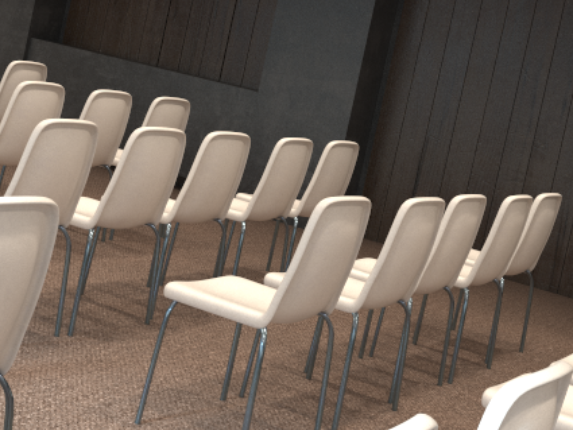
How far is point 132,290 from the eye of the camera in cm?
598

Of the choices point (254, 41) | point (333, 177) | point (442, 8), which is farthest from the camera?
point (254, 41)

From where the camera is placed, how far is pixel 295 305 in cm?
392

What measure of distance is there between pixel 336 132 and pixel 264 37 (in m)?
1.26

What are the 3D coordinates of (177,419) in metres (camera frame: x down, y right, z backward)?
(0.70, -0.37, -4.19)

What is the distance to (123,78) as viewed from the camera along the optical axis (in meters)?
10.0

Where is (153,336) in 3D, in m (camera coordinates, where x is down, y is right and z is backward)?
(0.52, -0.57, -5.21)

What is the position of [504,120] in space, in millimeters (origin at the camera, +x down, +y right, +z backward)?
(-708, 1642, -8772)

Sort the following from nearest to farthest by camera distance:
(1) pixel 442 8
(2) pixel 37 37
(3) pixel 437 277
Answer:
(3) pixel 437 277
(1) pixel 442 8
(2) pixel 37 37

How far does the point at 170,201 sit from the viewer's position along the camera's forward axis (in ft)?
19.4

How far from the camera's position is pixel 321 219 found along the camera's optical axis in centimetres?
384

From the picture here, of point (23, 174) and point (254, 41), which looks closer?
point (23, 174)

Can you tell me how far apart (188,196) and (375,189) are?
400 cm

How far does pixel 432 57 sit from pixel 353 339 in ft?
16.6

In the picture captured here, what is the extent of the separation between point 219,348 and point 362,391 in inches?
26.2

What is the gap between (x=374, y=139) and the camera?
931cm

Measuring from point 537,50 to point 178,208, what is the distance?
13.5ft

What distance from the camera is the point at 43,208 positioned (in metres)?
2.70

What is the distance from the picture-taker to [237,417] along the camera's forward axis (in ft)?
14.3

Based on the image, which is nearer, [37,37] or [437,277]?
[437,277]

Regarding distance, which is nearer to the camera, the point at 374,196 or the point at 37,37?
the point at 374,196

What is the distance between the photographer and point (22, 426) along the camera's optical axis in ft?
12.6

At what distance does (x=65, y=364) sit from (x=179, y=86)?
5449 mm
